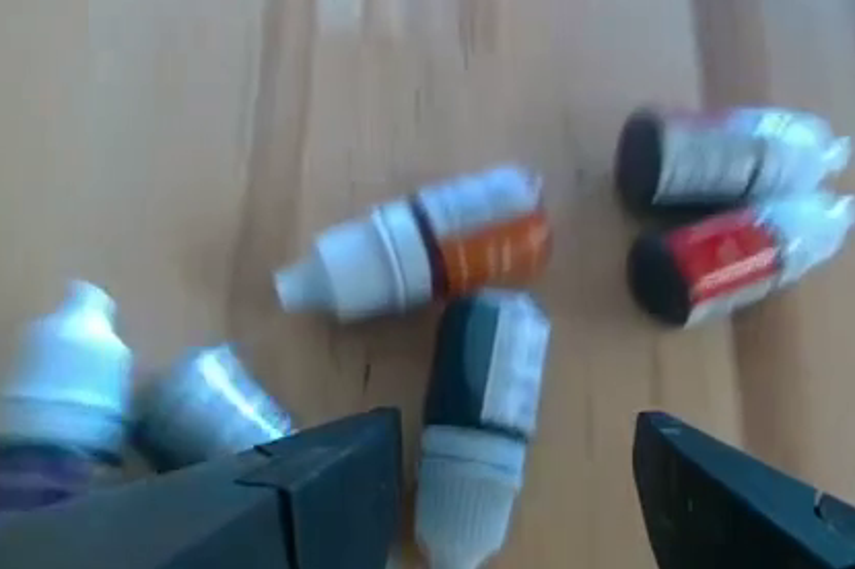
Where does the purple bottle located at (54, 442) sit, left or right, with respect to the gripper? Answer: left
